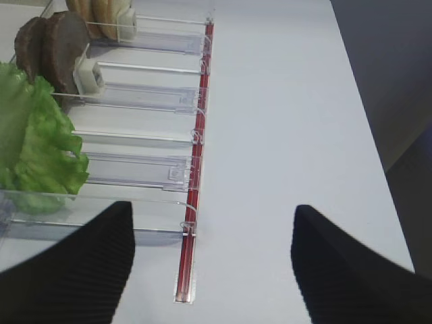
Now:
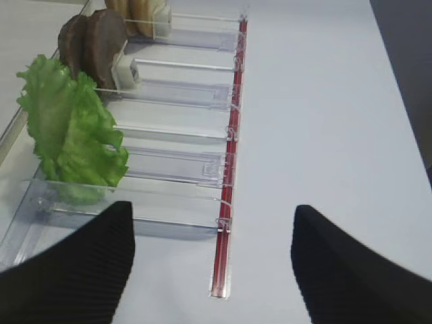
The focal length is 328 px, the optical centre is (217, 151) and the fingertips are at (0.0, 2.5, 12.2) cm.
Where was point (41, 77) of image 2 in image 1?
out of view
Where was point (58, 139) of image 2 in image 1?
[15, 147]
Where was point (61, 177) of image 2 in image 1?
[19, 186]
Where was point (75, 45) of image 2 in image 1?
[33, 48]
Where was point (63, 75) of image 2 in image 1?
[20, 80]
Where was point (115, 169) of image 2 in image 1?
[75, 175]
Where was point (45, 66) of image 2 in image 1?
[1, 71]
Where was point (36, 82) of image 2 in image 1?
out of view
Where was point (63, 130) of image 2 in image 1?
[20, 137]
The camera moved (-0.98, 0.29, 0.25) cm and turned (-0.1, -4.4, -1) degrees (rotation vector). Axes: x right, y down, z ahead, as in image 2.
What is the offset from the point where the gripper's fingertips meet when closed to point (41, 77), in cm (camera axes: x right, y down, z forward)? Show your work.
In image 1: out of view, so can't triangulate
Depth ≈ 25.8 cm
Right of the camera = (x − centre x) × depth / focal length = (41 − 217) × 25.8 / 328 = -13.8 cm
Down from the camera = (y − centre y) × depth / focal length = (77 − 151) × 25.8 / 328 = -5.8 cm
Offset = (right, down, depth) − fingertips = (-13.8, -5.8, 25.8) − (0.0, 2.5, 12.2) = (-13.8, -8.3, 13.6) cm
Is that point where the fingertips would close? no
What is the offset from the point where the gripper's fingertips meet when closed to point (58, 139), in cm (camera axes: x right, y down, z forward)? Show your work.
In image 1: (15, 147)
Lens distortion: small, but the point shifts too little to triangulate reliably
Depth ≈ 27.8 cm
Right of the camera = (x − centre x) × depth / focal length = (58 − 217) × 27.8 / 328 = -13.5 cm
Down from the camera = (y − centre y) × depth / focal length = (139 − 151) × 27.8 / 328 = -1.0 cm
Offset = (right, down, depth) − fingertips = (-13.5, -1.0, 27.8) − (0.0, 2.5, 12.2) = (-13.5, -3.5, 15.6) cm
Is that point where the fingertips would close? no
